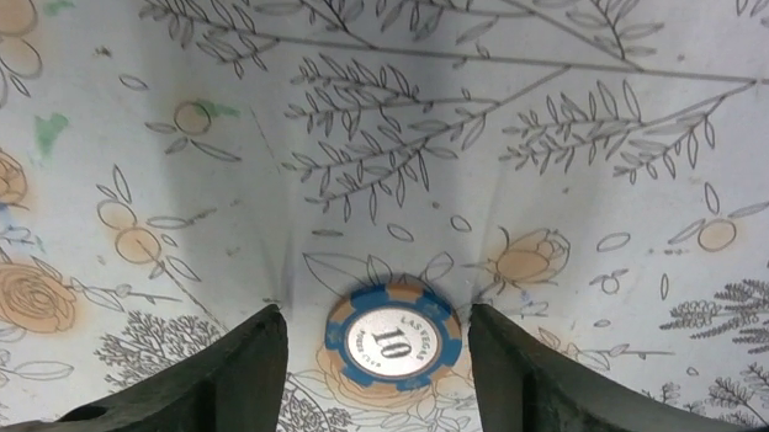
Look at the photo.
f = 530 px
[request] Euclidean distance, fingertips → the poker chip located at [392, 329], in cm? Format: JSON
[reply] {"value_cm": 0.6}
